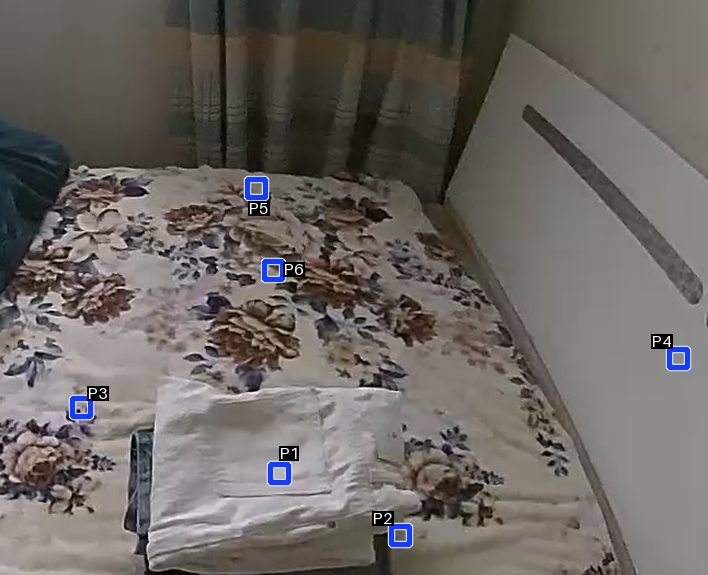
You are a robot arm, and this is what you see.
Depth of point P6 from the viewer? 124.5 cm
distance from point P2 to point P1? 22.1 cm
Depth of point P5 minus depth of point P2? 71.4 cm
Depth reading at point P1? 67.5 cm
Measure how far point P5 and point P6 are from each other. 33.9 cm
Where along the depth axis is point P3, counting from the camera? 87.3 cm
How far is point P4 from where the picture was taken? 85.9 cm
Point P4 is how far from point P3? 84.3 cm
